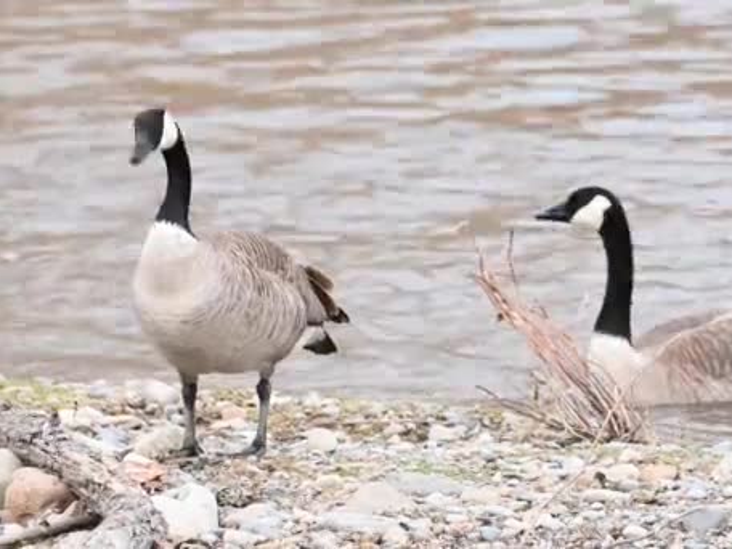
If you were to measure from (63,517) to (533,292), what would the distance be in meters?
12.4

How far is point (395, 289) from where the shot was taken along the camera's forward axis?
24.7 meters

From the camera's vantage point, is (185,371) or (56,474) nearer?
(56,474)

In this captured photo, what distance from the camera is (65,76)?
3542cm

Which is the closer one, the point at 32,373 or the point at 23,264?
the point at 32,373

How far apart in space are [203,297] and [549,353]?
9.03ft

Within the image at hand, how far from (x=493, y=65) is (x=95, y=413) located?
18153 mm

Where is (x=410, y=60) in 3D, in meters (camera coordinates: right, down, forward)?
(0.36, -1.75, 35.87)

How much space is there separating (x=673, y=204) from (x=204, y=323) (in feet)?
43.4

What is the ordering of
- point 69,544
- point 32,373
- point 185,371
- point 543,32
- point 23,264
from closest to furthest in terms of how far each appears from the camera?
point 69,544
point 185,371
point 32,373
point 23,264
point 543,32

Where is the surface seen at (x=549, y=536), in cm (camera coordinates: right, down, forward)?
(53, 76, 1268)

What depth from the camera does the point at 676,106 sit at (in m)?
32.5

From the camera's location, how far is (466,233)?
26621mm

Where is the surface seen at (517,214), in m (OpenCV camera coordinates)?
(0.95, -0.38, 27.48)

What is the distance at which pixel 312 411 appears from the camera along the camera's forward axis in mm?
18408

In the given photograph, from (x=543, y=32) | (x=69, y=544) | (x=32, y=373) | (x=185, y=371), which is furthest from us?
(x=543, y=32)

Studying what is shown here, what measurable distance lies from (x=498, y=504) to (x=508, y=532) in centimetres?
71

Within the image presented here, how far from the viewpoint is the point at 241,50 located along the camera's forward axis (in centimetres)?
3698

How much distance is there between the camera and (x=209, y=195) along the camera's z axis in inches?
1129

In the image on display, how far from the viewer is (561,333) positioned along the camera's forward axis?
57.0ft

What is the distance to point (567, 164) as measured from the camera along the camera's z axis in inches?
1159

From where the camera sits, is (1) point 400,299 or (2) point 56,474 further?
(1) point 400,299

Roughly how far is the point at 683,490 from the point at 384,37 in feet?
77.6
